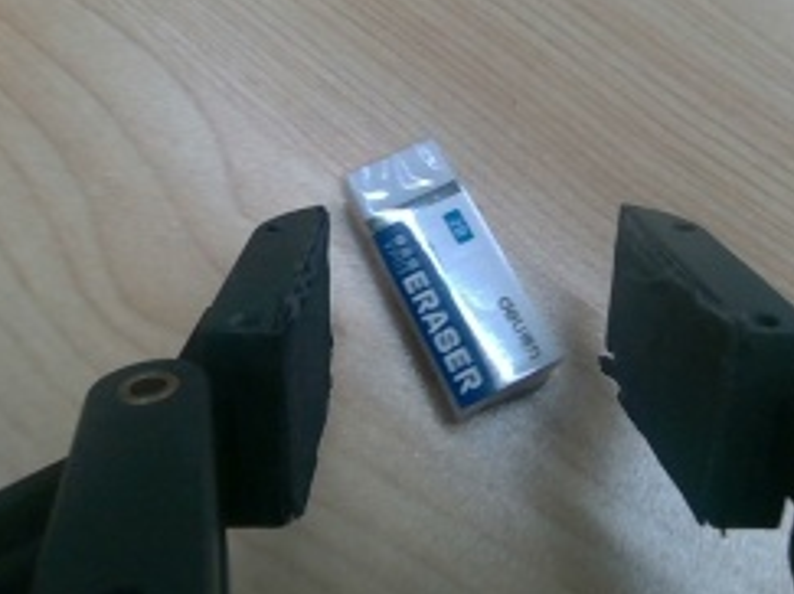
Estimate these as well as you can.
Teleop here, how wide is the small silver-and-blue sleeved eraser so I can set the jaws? 0.018 metres.
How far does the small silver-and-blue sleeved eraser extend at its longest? 0.044 metres.
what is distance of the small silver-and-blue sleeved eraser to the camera 0.111 metres.
